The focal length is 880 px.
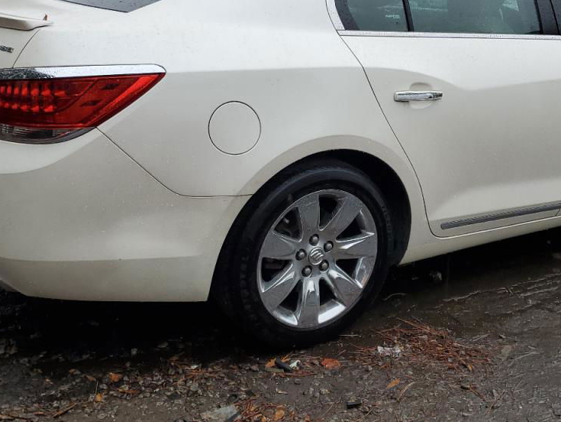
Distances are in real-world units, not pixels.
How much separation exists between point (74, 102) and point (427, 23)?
153 centimetres

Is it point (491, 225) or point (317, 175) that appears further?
point (491, 225)

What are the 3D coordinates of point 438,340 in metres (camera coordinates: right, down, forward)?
(0.66, 0.54, 3.65)

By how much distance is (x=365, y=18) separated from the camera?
3.45 meters

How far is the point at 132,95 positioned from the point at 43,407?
1.11m

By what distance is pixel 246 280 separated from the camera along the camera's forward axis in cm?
323

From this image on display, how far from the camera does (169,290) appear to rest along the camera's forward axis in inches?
124

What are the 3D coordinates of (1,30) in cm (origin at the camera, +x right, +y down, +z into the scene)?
(-95, -62, 307)

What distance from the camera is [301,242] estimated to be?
3.34m

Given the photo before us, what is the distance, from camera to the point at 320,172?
326 cm

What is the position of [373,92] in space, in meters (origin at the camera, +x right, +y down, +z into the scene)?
(0.36, -0.46, 3.35)

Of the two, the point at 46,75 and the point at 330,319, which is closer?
the point at 46,75

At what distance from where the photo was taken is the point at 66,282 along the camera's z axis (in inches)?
120

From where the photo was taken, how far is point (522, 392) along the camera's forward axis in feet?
10.7

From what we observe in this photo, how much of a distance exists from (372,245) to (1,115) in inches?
57.9

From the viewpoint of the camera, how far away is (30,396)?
124 inches

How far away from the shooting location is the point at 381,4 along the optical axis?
3515mm

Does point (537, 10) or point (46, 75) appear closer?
point (46, 75)

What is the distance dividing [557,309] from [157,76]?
7.19ft

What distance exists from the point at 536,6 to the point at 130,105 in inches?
81.5

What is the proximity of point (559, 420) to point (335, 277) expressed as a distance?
0.99m
